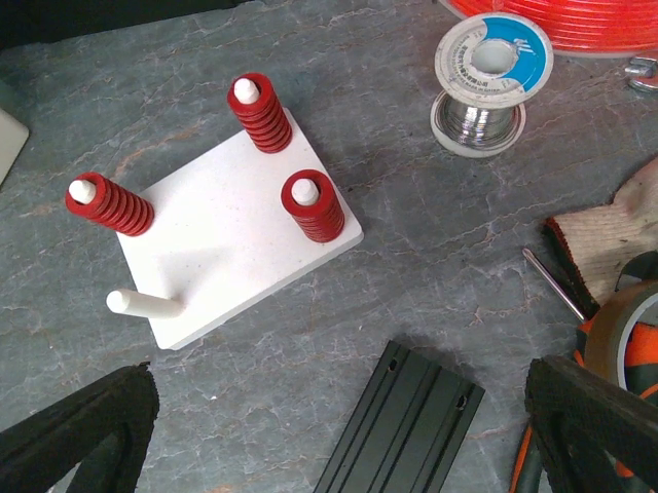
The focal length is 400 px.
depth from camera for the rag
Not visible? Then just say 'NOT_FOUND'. 23.6 centimetres.
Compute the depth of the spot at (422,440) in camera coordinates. 22.5 centimetres.
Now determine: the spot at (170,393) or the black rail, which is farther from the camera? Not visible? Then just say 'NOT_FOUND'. The spot at (170,393).
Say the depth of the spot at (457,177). 27.4 centimetres.
